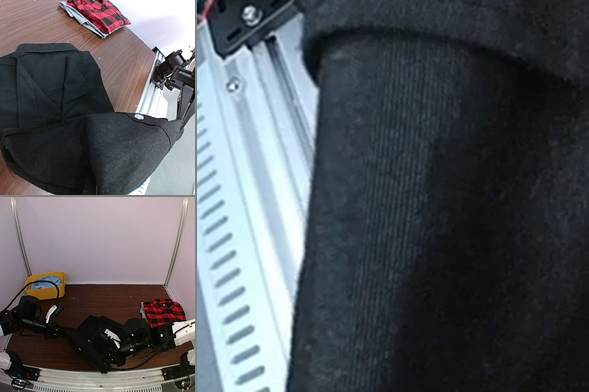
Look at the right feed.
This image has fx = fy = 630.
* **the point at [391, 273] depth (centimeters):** 8
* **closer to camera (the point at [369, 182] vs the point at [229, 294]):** point at [369, 182]
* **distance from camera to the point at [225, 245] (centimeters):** 32
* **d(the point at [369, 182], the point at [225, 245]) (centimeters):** 26
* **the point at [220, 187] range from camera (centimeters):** 34
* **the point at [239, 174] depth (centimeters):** 34
